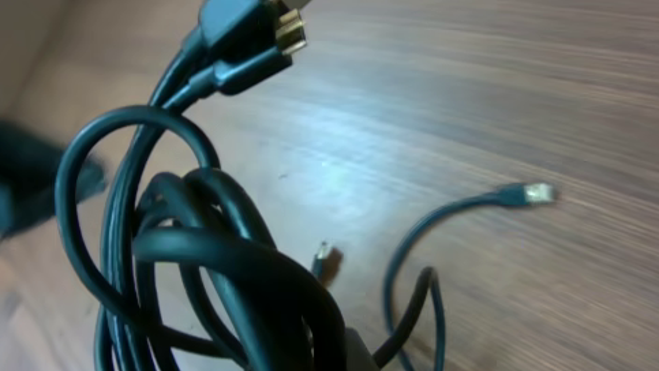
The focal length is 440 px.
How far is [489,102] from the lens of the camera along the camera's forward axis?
33.6cm

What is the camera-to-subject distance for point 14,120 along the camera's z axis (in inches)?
30.67

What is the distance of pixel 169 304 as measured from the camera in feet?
1.460

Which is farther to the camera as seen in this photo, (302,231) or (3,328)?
(3,328)

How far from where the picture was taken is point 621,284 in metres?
0.262

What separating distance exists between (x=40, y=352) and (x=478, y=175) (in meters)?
0.561

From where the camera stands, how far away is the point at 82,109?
65.8cm

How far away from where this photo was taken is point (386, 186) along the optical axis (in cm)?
36.0

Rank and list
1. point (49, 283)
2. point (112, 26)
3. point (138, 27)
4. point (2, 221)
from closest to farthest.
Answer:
point (2, 221) < point (49, 283) < point (138, 27) < point (112, 26)

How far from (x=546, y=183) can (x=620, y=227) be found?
0.163ft

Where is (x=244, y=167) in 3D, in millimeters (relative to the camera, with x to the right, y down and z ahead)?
(-86, -19, 447)

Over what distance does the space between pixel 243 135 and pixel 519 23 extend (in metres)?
0.273

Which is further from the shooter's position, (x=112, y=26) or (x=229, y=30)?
(x=112, y=26)

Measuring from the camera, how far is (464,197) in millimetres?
324

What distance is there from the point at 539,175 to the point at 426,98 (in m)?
0.109

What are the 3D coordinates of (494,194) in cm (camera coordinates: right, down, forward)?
(11.6, 0.6, 31.3)

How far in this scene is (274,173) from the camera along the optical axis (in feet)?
1.390

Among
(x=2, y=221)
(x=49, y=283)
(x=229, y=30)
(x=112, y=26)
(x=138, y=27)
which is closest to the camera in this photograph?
(x=229, y=30)

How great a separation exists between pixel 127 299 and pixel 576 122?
294 mm

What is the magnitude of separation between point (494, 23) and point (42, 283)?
622mm

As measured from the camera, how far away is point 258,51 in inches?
4.41

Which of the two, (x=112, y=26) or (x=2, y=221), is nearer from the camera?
(x=2, y=221)

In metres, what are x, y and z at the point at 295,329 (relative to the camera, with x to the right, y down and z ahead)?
(-0.006, 0.026, 0.078)
